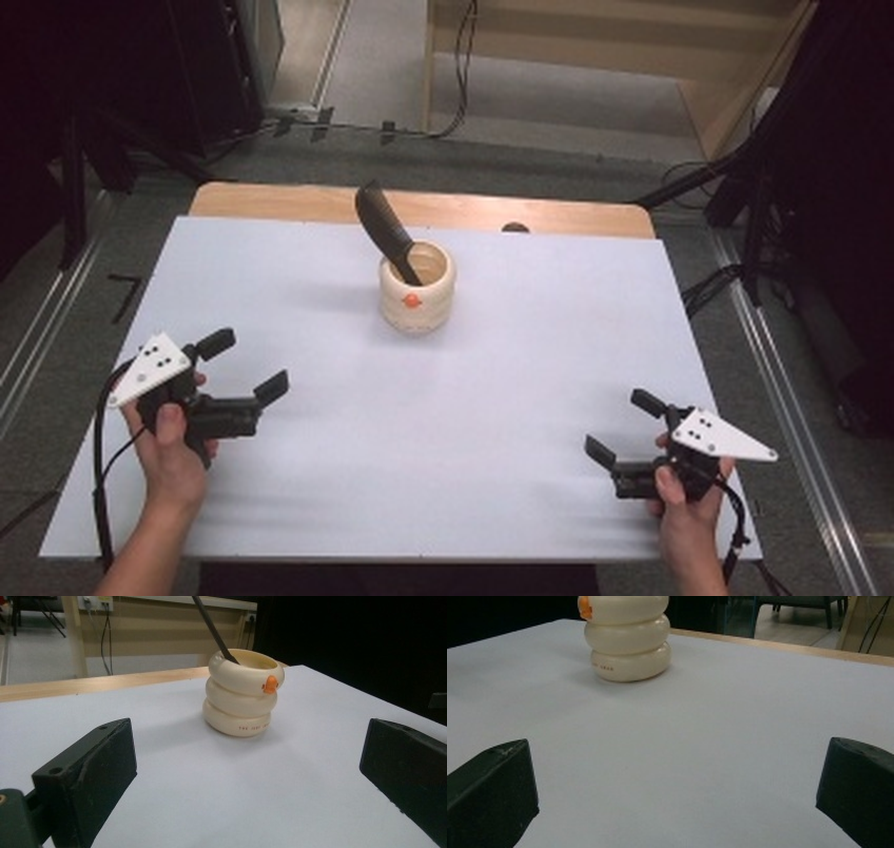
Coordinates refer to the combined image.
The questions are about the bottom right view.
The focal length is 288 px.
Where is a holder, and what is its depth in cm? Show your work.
Pixel: (628, 637)
Edge pixels: (585, 639), (666, 639)
Span in pixels = 666 - 585 = 81 px
Real span ≈ 9.2 cm
Distance = focal length * real span / span in pixels = 288 * 9.2 / 81 = 32.7 cm
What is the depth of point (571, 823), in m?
0.176
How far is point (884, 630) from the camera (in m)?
1.188
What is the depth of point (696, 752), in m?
0.224
